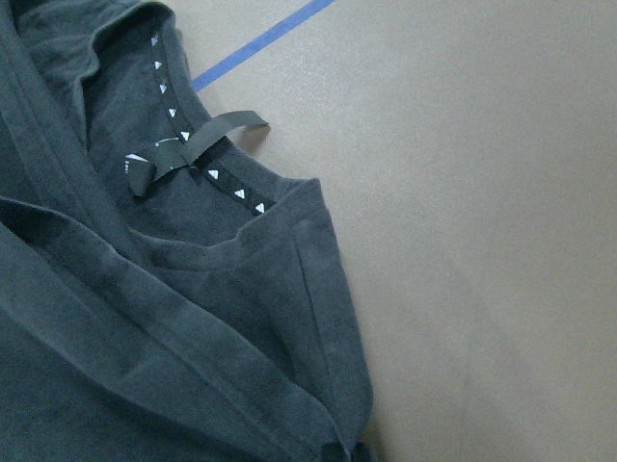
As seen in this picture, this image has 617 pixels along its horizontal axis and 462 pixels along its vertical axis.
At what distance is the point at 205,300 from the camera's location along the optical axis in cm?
22.8

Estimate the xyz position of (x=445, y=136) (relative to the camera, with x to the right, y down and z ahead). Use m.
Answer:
(0.072, -0.049, 0.236)

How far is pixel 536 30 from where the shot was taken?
24.7 cm

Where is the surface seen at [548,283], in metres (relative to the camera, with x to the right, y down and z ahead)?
(0.108, 0.024, 0.201)

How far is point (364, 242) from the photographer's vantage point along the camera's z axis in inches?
8.82

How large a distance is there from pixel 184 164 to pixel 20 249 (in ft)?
0.316

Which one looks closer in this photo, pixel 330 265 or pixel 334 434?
pixel 334 434

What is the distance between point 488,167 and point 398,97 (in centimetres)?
6.3

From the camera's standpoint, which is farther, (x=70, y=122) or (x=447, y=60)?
(x=70, y=122)

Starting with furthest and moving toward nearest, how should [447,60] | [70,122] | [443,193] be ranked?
[70,122]
[447,60]
[443,193]

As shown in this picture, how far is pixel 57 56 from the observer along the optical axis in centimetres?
31.1

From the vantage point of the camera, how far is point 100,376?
0.662 ft

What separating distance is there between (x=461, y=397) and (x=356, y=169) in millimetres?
121

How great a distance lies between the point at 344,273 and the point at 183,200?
109 millimetres

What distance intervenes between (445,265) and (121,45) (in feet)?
0.830

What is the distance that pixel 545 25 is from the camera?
24.7 cm

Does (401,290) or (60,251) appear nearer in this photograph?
(401,290)

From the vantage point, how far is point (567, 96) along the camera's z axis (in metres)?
0.230

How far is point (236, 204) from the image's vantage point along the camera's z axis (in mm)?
253

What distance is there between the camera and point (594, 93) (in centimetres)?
22.8

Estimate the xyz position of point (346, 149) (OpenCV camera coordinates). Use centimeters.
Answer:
(2.0, -4.4, 24.4)

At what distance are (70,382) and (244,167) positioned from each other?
0.136 meters

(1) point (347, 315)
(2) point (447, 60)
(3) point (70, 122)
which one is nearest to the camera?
(1) point (347, 315)
